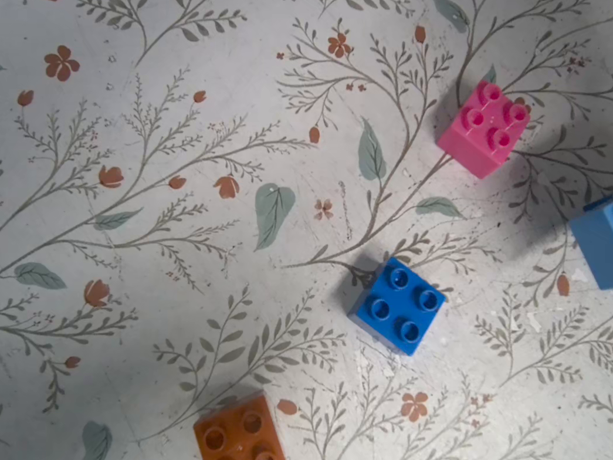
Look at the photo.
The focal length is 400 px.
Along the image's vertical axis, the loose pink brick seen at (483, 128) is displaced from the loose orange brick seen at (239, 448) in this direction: up.
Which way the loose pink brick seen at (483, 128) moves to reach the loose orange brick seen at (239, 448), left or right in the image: left.
